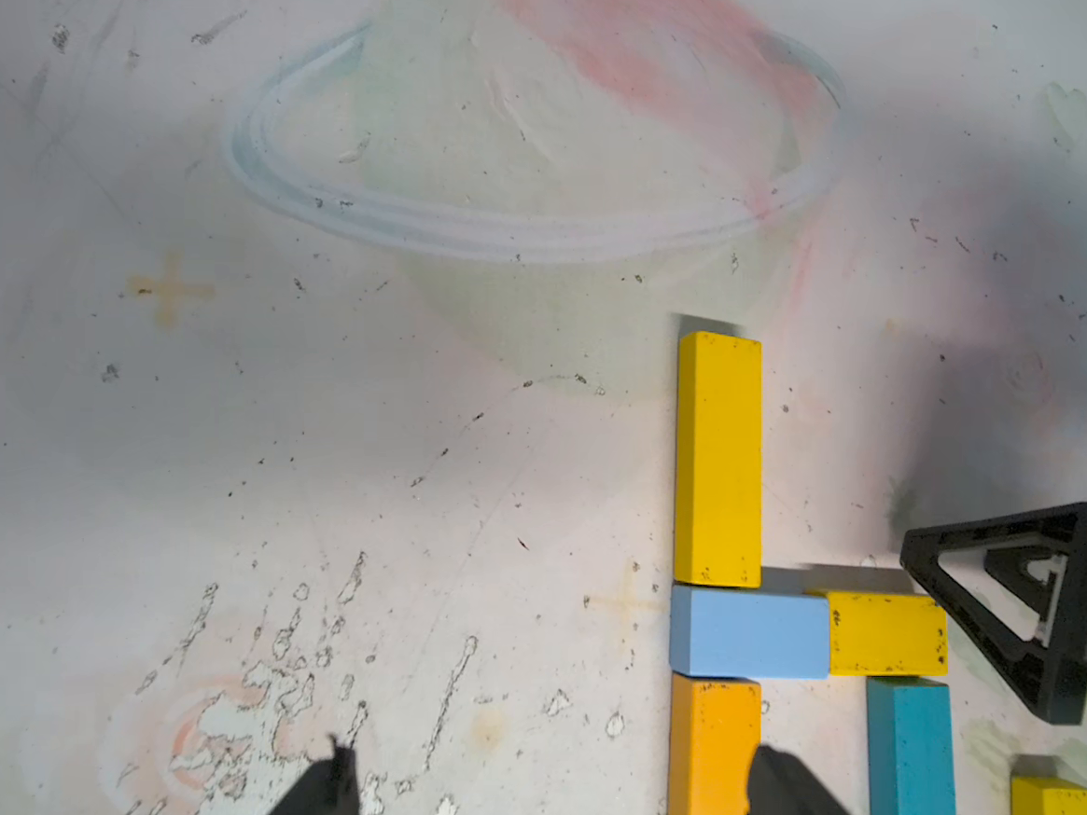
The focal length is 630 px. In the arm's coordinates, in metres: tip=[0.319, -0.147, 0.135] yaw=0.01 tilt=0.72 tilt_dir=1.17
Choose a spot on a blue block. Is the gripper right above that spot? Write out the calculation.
Blue block: pixel (744, 632)
Spot straight below the gripper: (433, 633)
Offset right in the picture ≈ 0.110 m
Offset up in the picture ≈ -0.003 m
Picture right, in the arm's axes = (cos(yaw), sin(yaw)) = (cos(0.01), sin(0.01)) = (1.000, 0.010)
Picture up, in the arm's axes = (-sin(yaw), cos(yaw)) = (-0.010, 1.000)
Move = offset right * picture right + offset up * picture up = 0.110 * (1.000, 0.010) + (-0.003) * (-0.010, 1.000) = (0.110, -0.002) m
Goal = tip + move = (0.319, -0.147) + (0.110, -0.002) = (0.429, -0.149) m
Length of the move = sqrt(0.110^2 + (-0.002)^2) = 0.110 m
Lined up (within 0.02 m)? 0.110 >= 0.02, so no
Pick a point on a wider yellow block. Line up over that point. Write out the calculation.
Wider yellow block: pixel (1054, 807)
Spot straight below the gripper: (433, 633)
Offset right in the picture ≈ 0.259 m
Offset up in the picture ≈ -0.077 m
Picture right, in the arm's axes = (cos(yaw), sin(yaw)) = (cos(0.01), sin(0.01)) = (1.000, 0.010)
Picture up, in the arm's axes = (-sin(yaw), cos(yaw)) = (-0.010, 1.000)
Move = offset right * picture right + offset up * picture up = 0.259 * (1.000, 0.010) + (-0.077) * (-0.010, 1.000) = (0.260, -0.074) m
Goal = tip + move = (0.319, -0.147) + (0.260, -0.074) = (0.579, -0.221) m
Length of the move = sqrt(0.260^2 + (-0.074)^2) = 0.270 m
Lined up to begin with (within 0.02 m)? 0.270 >= 0.02, so no
